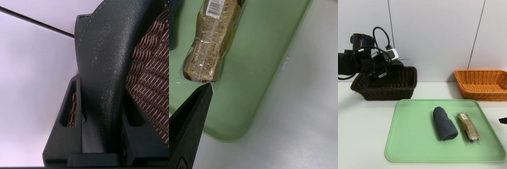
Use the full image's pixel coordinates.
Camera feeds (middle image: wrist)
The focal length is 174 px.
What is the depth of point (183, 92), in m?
0.241
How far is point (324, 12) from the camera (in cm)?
22.2
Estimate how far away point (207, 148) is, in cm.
23.9
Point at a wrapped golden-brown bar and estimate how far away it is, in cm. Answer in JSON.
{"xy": [209, 45], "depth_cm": 20.5}
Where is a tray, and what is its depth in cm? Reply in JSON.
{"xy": [255, 66], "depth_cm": 23.1}
